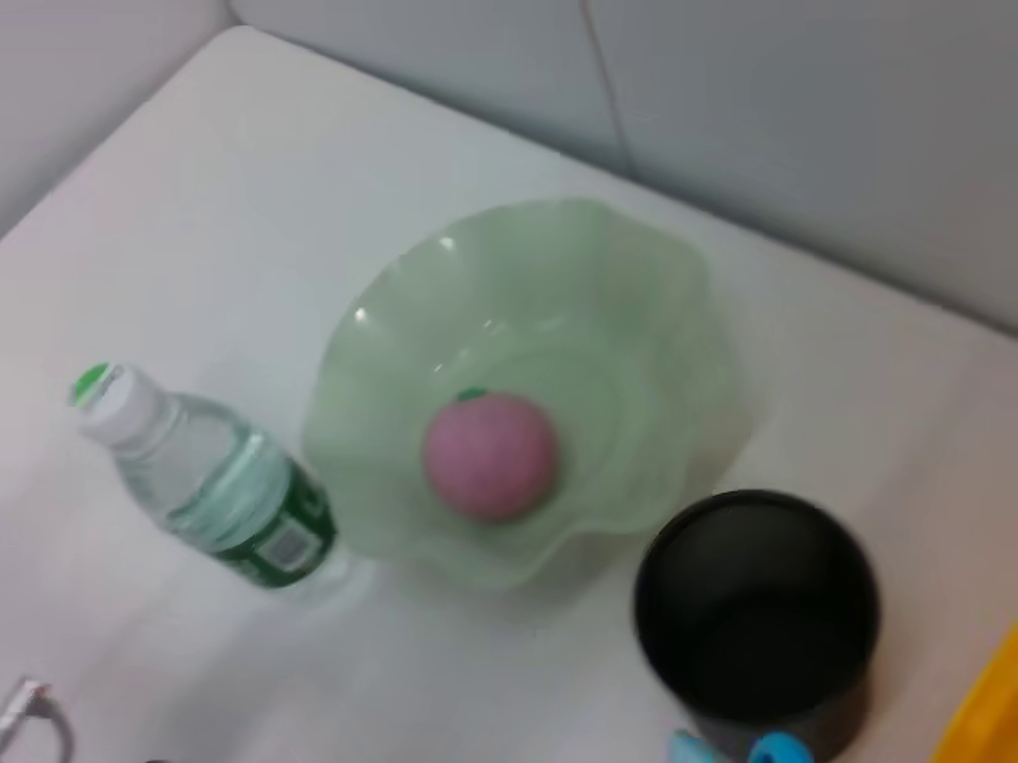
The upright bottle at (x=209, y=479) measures 59 mm across.
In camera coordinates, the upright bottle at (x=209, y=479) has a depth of 410 mm.
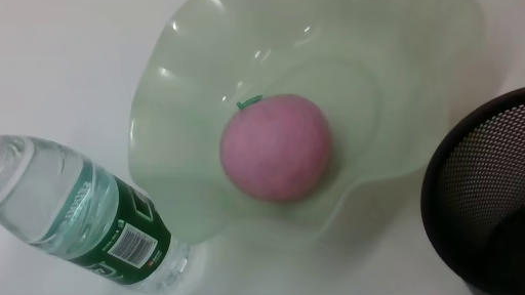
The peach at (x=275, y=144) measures 65 mm across.
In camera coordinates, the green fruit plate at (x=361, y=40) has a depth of 399 mm.
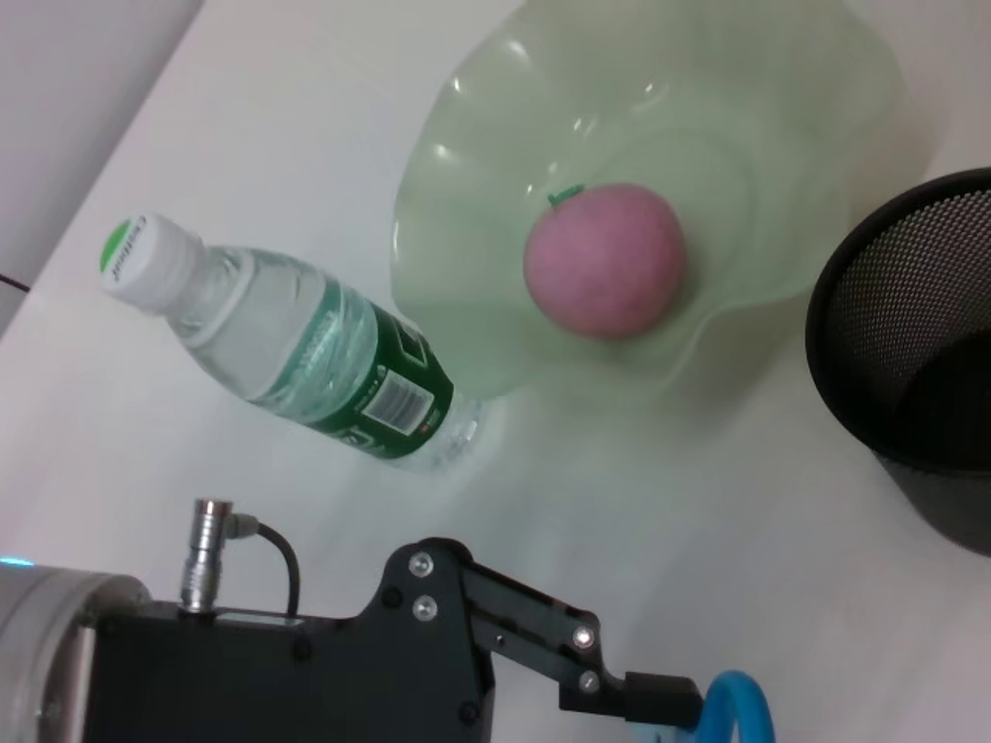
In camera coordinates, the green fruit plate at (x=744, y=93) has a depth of 408 mm.
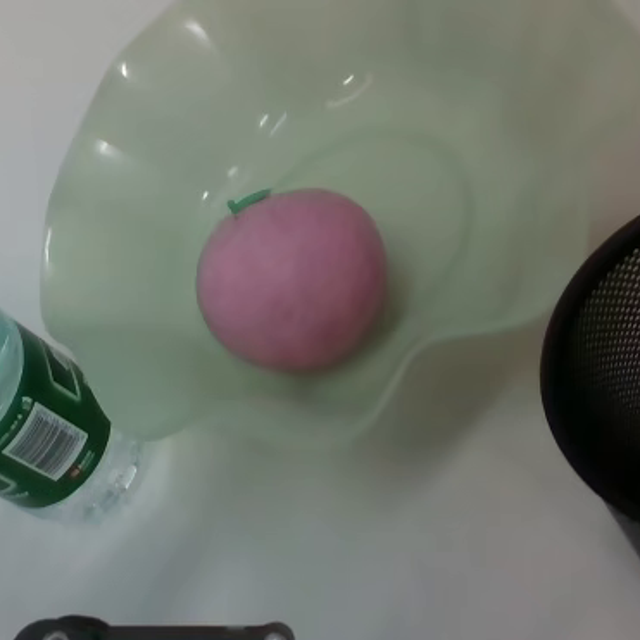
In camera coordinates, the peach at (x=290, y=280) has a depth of 341 mm.
